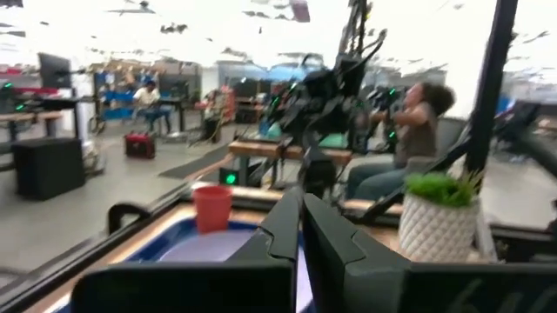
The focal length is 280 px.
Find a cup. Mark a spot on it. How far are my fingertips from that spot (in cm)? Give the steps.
Where the fingertips would meet: at (306, 208), depth ≈ 11.0 cm
Cup: at (211, 196), depth ≈ 55.7 cm
Forward = object depth - fingertip depth = 55.7 - 11.0 = 44.7 cm
Right of the fingertips ≈ -14.5 cm
Down from the fingertips ≈ 5.4 cm
Straight-line distance = √(forward² + right² + down²) = √(44.7² + (-14.5)² + 5.4²) = 47.3 cm
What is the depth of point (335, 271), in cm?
6.4
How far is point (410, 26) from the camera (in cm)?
431.8
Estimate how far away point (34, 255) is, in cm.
181.2
